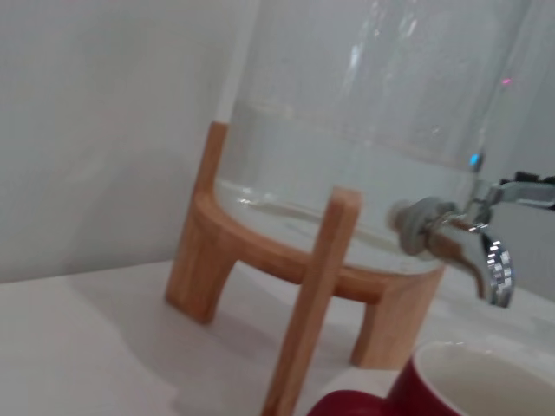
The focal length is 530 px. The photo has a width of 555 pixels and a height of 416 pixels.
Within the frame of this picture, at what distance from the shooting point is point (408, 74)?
0.260 metres

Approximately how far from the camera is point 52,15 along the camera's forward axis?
0.324 m

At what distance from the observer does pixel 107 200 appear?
1.353 feet

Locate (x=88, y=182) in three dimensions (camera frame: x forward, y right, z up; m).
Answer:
(0.393, -0.135, 0.021)

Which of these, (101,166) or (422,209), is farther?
(101,166)

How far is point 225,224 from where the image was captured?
0.916 feet

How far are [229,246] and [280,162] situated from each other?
5.3 cm

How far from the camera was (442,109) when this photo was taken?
0.870 feet

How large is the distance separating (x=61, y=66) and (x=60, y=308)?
6.23 inches

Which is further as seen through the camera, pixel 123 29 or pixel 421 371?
pixel 123 29

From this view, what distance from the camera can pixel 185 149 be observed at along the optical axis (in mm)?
453

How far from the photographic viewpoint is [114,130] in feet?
1.287

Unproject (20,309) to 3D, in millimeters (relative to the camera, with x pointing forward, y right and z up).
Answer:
(338, -159, -63)

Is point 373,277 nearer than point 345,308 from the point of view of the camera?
Yes

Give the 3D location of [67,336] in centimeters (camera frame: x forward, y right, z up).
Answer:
(32.4, -12.4, -7.7)

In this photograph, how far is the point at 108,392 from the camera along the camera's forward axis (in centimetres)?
28.6

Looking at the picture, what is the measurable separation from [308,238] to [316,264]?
0.152 feet

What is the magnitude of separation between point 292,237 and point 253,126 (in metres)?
0.063

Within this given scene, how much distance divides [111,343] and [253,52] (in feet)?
0.643

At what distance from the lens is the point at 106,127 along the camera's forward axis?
38.5cm

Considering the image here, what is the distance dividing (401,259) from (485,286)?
0.161ft
